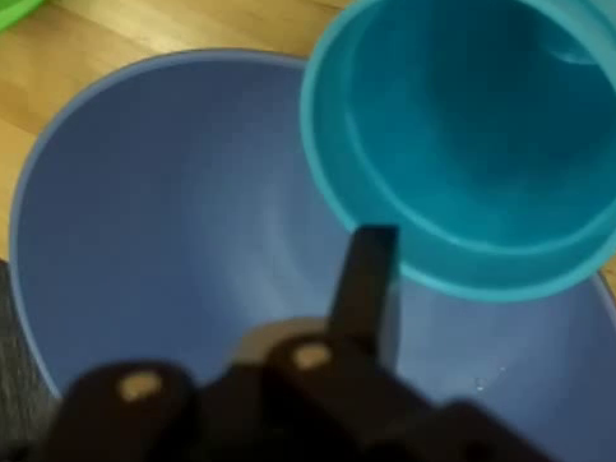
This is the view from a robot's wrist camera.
please estimate depth for pixel (65, 44)
Give it in m. Just the number. -> 0.470
please estimate depth for pixel (146, 148)
Give it in m. Just the number. -> 0.386
please estimate depth for pixel (242, 176)
Give it in m. Just the number. -> 0.423
please estimate depth for pixel (393, 264)
Give it in m. Just the number. -> 0.142
please estimate depth for pixel (387, 207)
Give it in m. Just the number. -> 0.226
